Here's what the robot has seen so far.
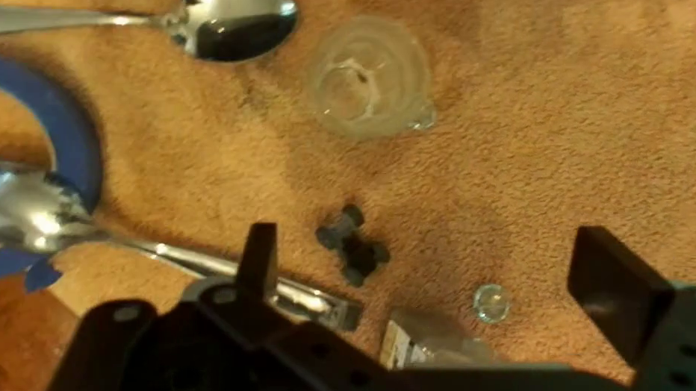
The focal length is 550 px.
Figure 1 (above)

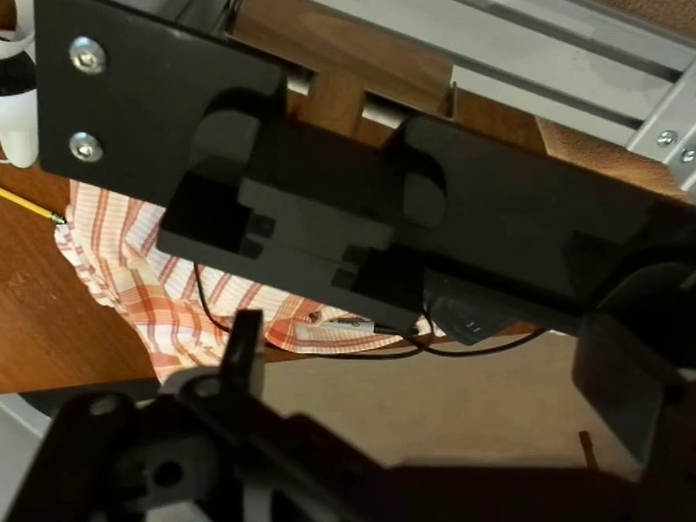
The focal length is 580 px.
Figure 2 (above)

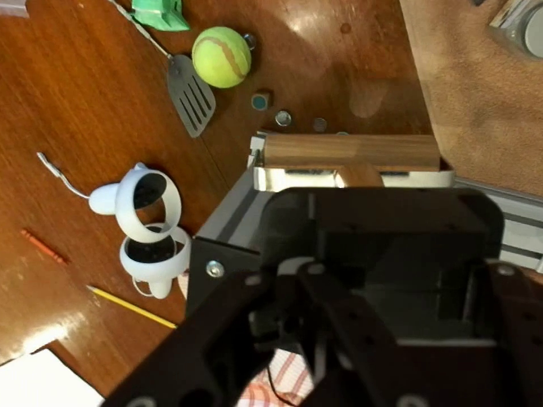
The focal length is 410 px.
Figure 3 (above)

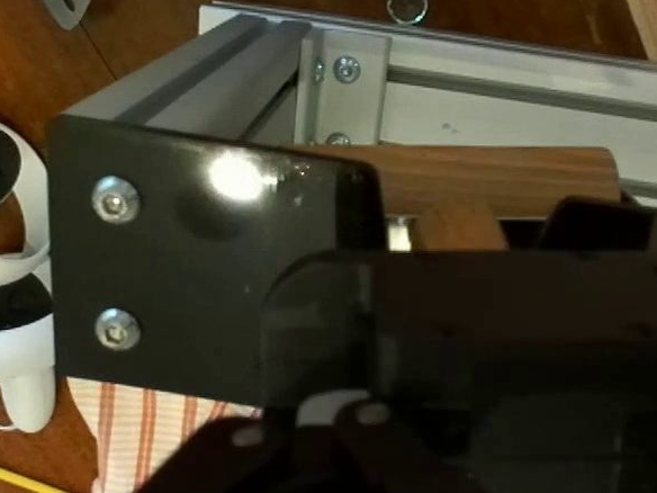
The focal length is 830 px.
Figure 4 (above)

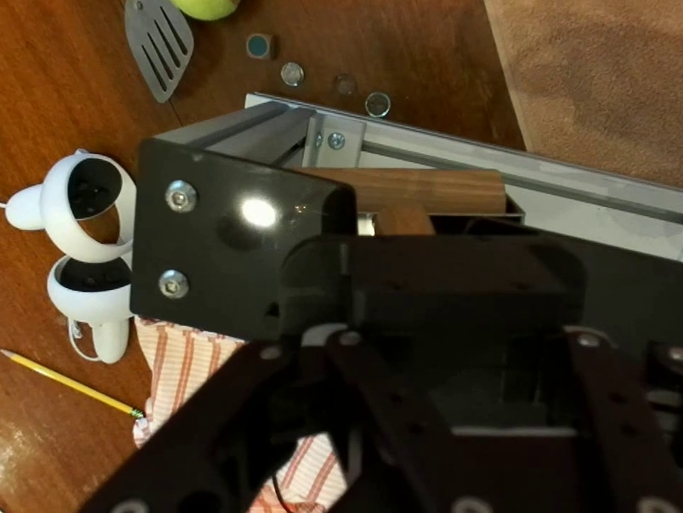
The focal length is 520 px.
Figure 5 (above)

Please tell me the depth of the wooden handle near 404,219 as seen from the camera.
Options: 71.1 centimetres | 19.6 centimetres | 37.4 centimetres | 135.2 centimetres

19.6 centimetres

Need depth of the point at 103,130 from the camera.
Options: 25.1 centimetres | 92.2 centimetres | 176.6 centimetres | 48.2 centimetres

48.2 centimetres

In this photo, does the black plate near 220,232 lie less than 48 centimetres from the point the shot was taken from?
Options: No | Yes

Yes

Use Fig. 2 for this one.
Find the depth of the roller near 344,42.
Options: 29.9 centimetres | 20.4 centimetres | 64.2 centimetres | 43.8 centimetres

29.9 centimetres

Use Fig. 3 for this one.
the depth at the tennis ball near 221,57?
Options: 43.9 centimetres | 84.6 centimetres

43.9 centimetres

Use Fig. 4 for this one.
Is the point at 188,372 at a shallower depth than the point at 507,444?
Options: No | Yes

No

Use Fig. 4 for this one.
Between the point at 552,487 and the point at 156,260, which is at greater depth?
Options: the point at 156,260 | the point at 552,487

the point at 156,260

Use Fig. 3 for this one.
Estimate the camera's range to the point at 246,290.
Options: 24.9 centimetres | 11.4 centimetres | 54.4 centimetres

11.4 centimetres

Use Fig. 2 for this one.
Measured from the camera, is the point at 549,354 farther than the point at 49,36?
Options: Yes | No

Yes

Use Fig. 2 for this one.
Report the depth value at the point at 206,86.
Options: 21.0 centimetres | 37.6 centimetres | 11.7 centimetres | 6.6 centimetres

21.0 centimetres

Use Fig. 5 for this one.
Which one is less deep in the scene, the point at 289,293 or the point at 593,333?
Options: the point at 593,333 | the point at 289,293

the point at 593,333

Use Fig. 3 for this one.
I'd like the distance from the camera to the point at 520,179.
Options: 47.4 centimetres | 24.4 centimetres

47.4 centimetres

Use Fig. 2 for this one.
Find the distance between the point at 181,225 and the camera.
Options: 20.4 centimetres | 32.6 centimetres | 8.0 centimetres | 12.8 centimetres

20.4 centimetres

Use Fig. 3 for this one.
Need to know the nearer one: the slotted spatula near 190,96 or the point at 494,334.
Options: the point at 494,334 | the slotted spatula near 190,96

the point at 494,334

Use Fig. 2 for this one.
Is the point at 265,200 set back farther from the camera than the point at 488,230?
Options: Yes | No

No

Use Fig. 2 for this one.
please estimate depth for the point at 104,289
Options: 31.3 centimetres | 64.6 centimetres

64.6 centimetres

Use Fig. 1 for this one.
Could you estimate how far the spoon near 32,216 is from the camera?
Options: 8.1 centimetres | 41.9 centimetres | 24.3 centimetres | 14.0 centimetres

24.3 centimetres

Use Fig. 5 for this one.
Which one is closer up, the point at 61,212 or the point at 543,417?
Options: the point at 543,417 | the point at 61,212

the point at 543,417

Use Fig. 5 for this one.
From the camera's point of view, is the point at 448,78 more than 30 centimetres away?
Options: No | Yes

Yes

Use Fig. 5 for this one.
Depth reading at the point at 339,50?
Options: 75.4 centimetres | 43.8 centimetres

43.8 centimetres

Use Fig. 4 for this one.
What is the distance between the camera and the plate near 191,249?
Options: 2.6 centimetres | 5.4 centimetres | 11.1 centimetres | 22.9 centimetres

22.9 centimetres

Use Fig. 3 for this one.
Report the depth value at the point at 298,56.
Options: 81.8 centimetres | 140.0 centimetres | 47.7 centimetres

47.7 centimetres

